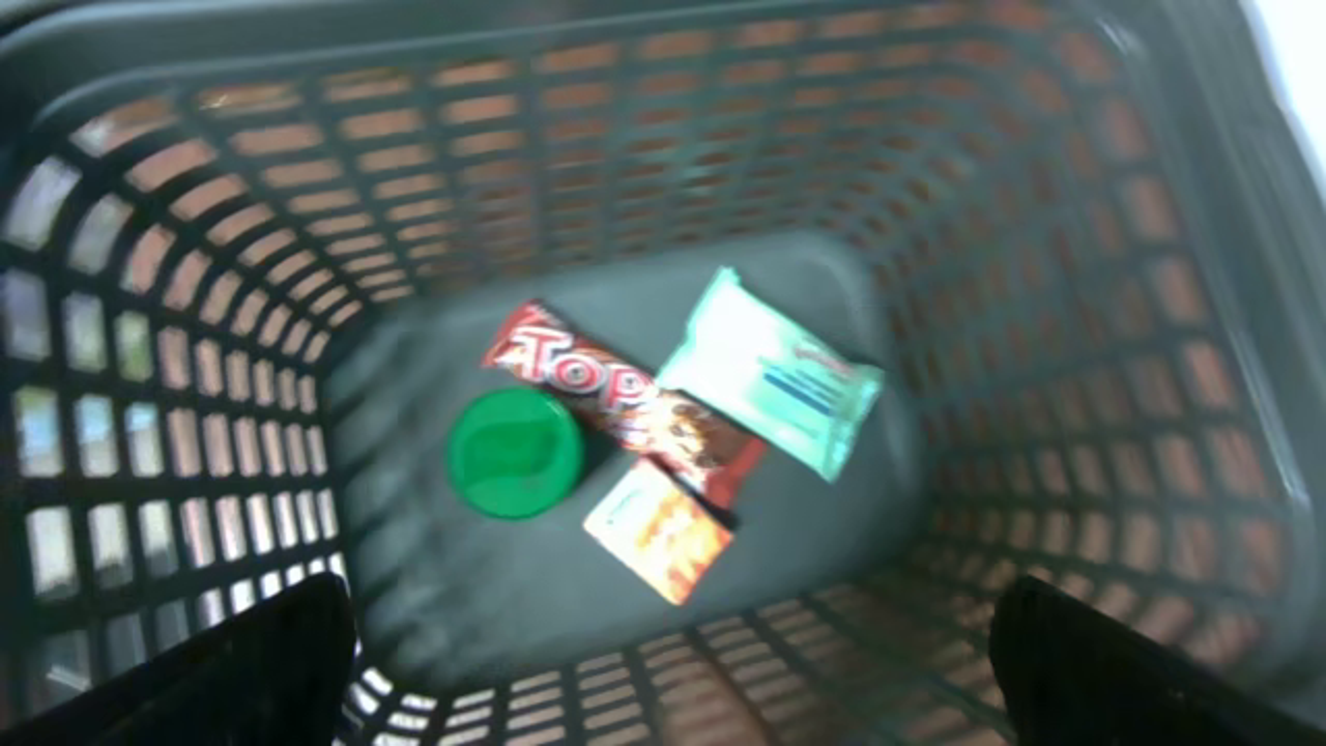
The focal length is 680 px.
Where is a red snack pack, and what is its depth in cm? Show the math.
Location: (659, 423)
Edges: (501, 328), (742, 474)
Apparent size = √((742 − 501)² + (474 − 328)²) = 282 px
True size ≈ 17.5 cm
Distance = focal length × true size / apparent size = 680 × 17.5 / 282 = 42.2 cm
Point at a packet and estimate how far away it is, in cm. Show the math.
Location: (753, 365)
Edges: (688, 323), (861, 422)
Apparent size = √((861 − 688)² + (422 − 323)²) = 199 px
True size ≈ 12.7 cm
Distance = focal length × true size / apparent size = 680 × 12.7 / 199 = 43.4 cm
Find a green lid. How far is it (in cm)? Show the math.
Location: (512, 446)
Edges: (448, 453), (581, 453)
Apparent size = 581 − 448 = 133 px
True size ≈ 6.4 cm
Distance = focal length × true size / apparent size = 680 × 6.4 / 133 = 32.7 cm
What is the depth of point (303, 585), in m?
0.089
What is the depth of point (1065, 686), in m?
0.079
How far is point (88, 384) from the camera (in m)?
0.202
